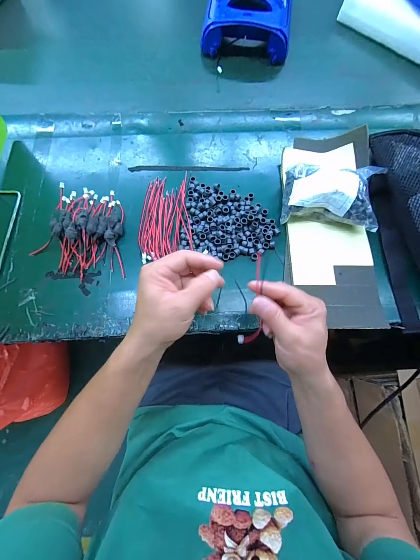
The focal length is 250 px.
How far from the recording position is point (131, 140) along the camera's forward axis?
430 mm

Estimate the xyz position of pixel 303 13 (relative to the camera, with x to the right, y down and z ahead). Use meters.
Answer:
(0.193, -0.551, 0.512)

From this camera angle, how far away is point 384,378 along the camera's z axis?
543mm

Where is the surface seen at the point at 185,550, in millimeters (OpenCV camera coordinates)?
(-21, 232, 213)

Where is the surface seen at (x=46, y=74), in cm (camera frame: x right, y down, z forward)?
(-32.7, -41.3, 49.7)

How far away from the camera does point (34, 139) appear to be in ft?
1.414

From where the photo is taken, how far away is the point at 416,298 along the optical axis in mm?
347

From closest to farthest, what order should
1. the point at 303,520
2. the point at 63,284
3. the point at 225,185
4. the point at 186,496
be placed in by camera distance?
the point at 303,520
the point at 186,496
the point at 63,284
the point at 225,185

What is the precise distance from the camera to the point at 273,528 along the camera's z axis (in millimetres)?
237

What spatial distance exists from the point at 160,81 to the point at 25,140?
0.271 meters

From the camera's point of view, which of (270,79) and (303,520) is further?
(270,79)

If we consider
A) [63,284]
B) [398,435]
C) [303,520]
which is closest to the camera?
[303,520]

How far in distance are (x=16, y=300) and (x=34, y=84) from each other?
0.432 m

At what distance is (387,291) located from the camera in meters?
0.359

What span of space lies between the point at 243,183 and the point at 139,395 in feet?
1.135

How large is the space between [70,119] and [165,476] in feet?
1.867

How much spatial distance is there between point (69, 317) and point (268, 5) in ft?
2.234

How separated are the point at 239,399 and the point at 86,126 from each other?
54.5cm

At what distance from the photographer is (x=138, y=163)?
0.420 m

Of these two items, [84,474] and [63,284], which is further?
[63,284]

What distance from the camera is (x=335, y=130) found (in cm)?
44.1

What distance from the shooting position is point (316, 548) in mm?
216
